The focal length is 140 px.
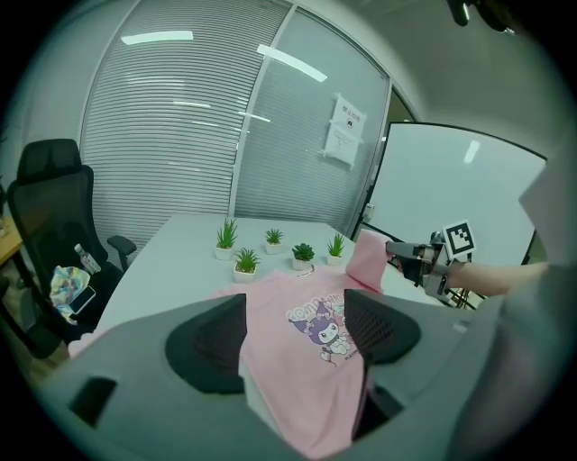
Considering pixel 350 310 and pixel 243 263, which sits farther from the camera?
pixel 243 263

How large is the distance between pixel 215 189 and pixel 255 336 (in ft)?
2.429

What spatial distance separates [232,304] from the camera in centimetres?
6.9

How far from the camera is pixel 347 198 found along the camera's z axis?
3.787ft

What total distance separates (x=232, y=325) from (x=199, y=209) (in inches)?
32.56

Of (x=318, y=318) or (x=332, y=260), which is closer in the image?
(x=318, y=318)

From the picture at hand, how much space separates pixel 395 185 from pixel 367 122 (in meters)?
0.600

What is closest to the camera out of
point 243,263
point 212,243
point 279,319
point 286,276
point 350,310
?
point 350,310

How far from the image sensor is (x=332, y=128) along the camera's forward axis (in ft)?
2.622

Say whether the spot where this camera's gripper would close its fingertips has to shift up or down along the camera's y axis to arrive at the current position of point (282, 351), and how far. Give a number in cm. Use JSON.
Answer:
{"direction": "down", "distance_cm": 17.0}

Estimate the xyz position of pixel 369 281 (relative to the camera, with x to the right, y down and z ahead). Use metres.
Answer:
(0.219, 0.153, 0.345)

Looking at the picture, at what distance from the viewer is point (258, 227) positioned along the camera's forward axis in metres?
0.694

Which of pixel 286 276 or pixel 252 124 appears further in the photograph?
pixel 252 124

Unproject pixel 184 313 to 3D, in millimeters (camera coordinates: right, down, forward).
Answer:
(-49, 39, 46)

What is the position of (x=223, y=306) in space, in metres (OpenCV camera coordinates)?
(-0.037, 0.043, 0.063)

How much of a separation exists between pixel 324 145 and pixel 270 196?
52.4 centimetres

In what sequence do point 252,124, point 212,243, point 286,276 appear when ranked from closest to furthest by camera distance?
point 286,276, point 212,243, point 252,124

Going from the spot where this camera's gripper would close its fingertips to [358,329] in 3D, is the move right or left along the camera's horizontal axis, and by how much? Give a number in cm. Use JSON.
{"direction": "right", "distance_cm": 3.3}

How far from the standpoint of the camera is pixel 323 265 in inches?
19.75

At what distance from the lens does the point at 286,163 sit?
0.808m

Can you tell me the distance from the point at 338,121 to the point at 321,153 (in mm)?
280

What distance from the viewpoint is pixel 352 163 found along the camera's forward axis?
993 mm

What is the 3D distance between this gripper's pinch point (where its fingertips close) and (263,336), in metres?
0.195

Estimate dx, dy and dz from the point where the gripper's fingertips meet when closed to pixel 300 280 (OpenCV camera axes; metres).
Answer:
(0.016, 0.102, 0.276)

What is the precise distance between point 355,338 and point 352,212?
1.322 meters

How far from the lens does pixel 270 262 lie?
0.445m

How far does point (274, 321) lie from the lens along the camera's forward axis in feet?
0.818
